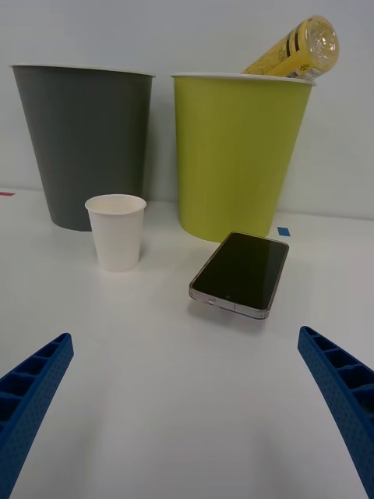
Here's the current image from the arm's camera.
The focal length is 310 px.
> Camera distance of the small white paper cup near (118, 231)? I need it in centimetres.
35.3 centimetres
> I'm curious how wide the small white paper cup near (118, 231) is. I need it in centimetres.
6.0 centimetres
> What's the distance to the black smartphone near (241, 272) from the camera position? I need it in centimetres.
33.0 centimetres
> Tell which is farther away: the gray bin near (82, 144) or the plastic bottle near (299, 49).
the gray bin
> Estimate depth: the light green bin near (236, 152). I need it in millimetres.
407 millimetres
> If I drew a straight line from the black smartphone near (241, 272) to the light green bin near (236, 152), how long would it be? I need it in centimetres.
17.3 centimetres
